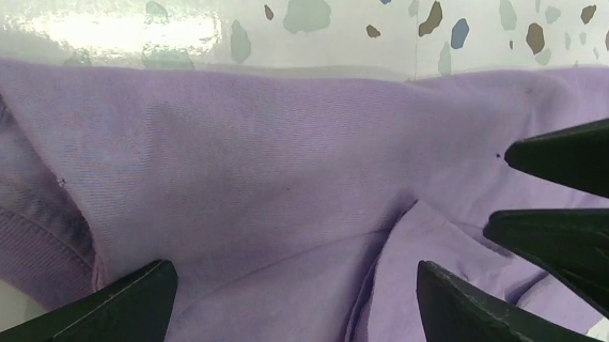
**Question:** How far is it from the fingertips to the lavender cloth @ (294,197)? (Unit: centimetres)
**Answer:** 3.0

